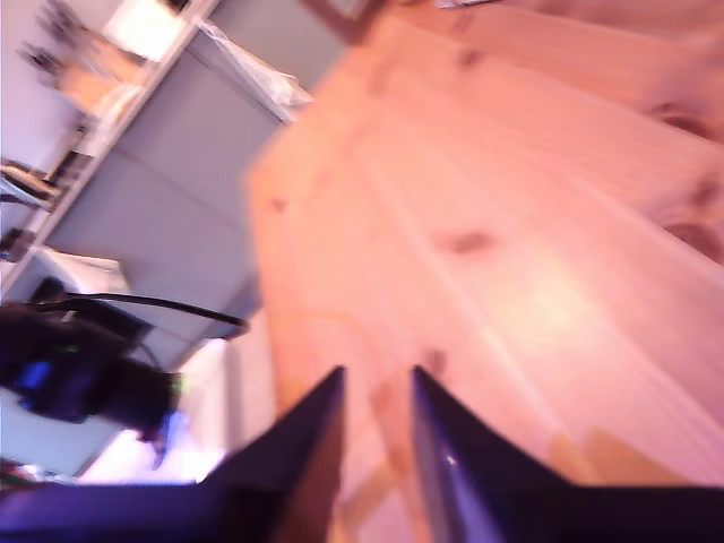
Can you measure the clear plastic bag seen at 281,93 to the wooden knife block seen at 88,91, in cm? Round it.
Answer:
92
